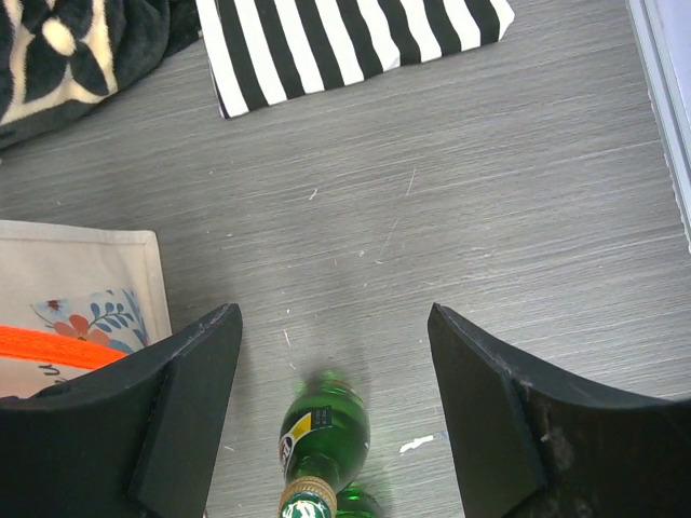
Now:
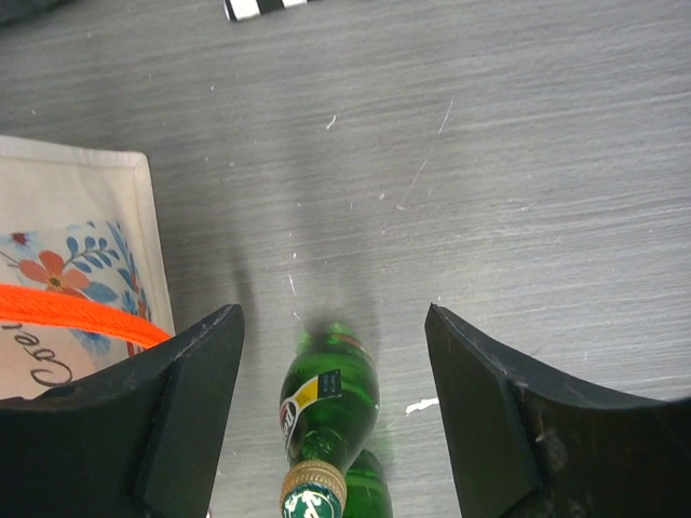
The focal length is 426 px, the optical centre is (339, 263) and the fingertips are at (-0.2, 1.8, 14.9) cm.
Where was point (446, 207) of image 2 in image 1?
[418, 259]
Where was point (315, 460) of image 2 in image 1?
[308, 476]
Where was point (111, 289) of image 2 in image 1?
[128, 346]
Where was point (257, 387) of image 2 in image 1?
[259, 438]
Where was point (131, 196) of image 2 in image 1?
[142, 268]
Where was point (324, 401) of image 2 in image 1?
[316, 431]
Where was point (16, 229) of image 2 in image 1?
[51, 297]
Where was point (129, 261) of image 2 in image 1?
[141, 324]
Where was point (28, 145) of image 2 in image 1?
[59, 229]
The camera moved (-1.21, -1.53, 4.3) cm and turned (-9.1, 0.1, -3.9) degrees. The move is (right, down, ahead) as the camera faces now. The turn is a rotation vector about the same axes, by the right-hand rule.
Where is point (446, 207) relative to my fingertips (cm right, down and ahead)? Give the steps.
Match in image 1: (418, 259)
Lens distortion: small
Corrected for the turn = (418, 259) rotated by (9.1, -0.1, 3.9) degrees = (421, 196)
Disparity in x = 421 - 446 = -25 px
Pixels from centre = 421 - 339 = 82 px
Depth = (focal length × move right - pixels from centre × move ahead) / disparity = (426 × (-1.21) - 82 × 4.3) / (-25) = (-515.46 - 352.6) / (-25) = -868.06 / (-25) = 34.7 cm
Right of the camera = (x - centre x) × depth / focal length = (446 - 339) × 34.7 / 426 = 8.7 cm
Down from the camera = (y - centre y) × depth / focal length = (207 - 263) × 34.7 / 426 = -4.6 cm
From the fingertips = (right, down, depth) - fingertips = (8.7, -4.6, 34.7) - (-0.2, 1.8, 14.9) = (8.9, -6.4, 19.8) cm
Between the fingers? no
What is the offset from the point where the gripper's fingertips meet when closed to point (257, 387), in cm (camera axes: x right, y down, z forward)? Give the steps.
Match in image 1: (259, 438)
Lens distortion: small
Corrected for the turn = (259, 438) rotated by (9.1, -0.1, 3.9) degrees = (253, 358)
Disparity in y = 358 - 387 = -29 px
Pixels from centre = 358 - 263 = 95 px
Depth = (focal length × move down - pixels from centre × move ahead) / disparity = (426 × (-1.53) - 95 × 4.3) / (-29) = (-651.78 - 408.5) / (-29) = -1060.28 / (-29) = 36.6 cm
Right of the camera = (x - centre x) × depth / focal length = (257 - 339) × 36.6 / 426 = -7.0 cm
Down from the camera = (y - centre y) × depth / focal length = (387 - 263) × 36.6 / 426 = 10.7 cm
From the fingertips = (right, down, depth) - fingertips = (-7.0, 10.7, 36.6) - (-0.2, 1.8, 14.9) = (-6.8, 8.9, 21.7) cm
Between the fingers? no
